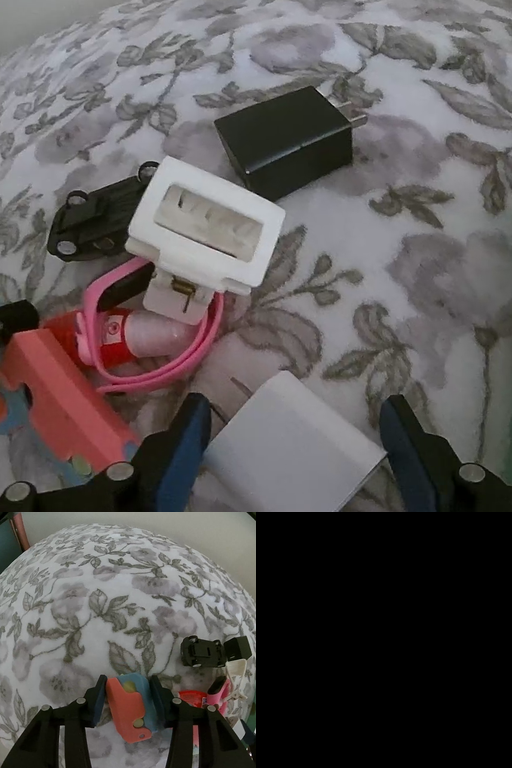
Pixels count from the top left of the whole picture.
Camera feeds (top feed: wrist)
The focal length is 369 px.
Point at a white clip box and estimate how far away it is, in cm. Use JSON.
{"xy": [205, 227], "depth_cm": 12.0}
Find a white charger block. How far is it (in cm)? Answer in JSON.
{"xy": [294, 451], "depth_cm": 9.6}
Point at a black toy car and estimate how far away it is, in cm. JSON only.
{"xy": [94, 224], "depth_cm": 14.9}
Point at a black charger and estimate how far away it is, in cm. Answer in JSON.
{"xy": [285, 143], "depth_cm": 13.9}
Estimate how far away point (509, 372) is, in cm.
11.8
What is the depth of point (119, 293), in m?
0.133
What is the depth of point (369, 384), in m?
0.127
